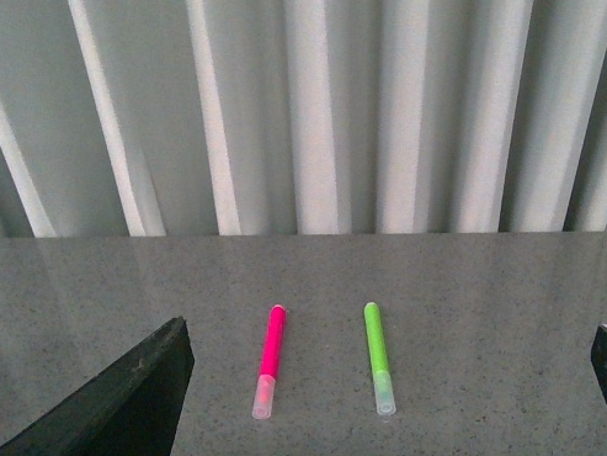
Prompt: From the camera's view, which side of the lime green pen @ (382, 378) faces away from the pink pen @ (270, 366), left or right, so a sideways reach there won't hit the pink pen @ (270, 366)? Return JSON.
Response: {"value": "right"}

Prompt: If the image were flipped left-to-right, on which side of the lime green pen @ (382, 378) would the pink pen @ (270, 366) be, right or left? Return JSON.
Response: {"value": "right"}

